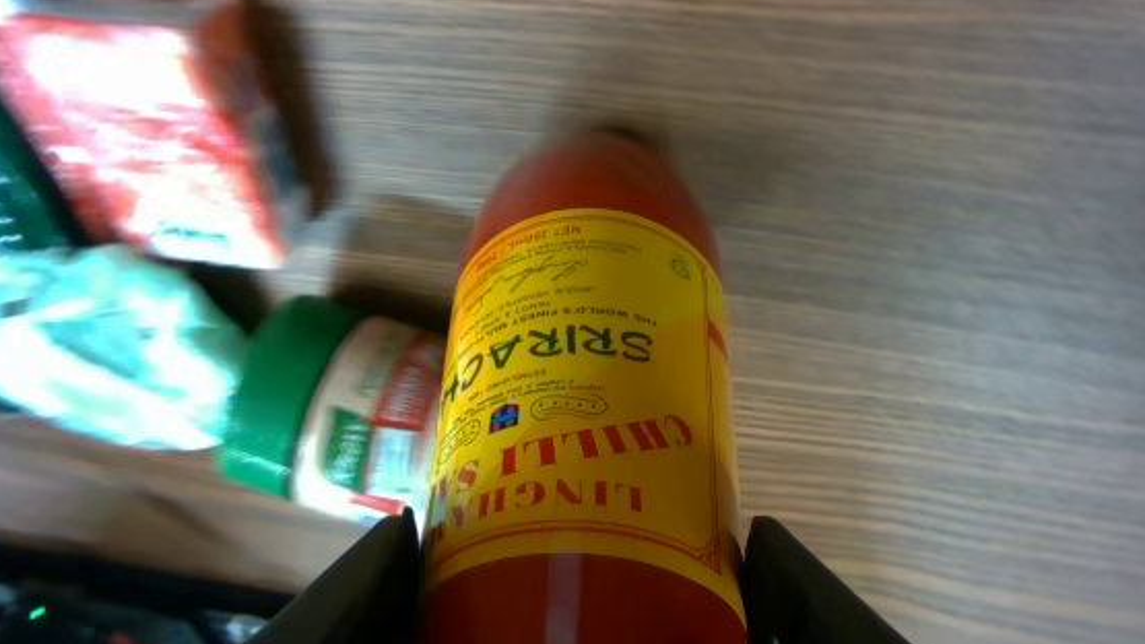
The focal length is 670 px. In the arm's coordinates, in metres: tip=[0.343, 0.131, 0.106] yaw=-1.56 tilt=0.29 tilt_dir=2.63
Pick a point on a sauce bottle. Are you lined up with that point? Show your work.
Sauce bottle: pixel (582, 554)
Where the gripper would land: (648, 165)
Error right in the image ≈ 0.002 m
Error up in the image ≈ 0.016 m, after correcting for the viewing angle (in raw pixels, the point is below the landing spot)
Image right, in the arm's axes = (cos(yaw), sin(yaw)) = (cos(-1.56), sin(-1.56)) = (0.011, -1.000)
Image up, in the arm's axes = (-sin(yaw), cos(yaw)) = (1.000, 0.011)
Move = error right · image right + error up · image up = 0.002 · (0.011, -1.000) + 0.016 · (1.000, 0.011) = (0.016, -0.002) m
New position = tip + move = (0.343, 0.131) + (0.016, -0.002) = (0.359, 0.129) m
Length of the move = √(0.016² + (-0.002)²) = 0.016 m
Lined up (within 0.02 m)? 0.016 < 0.02, so yes
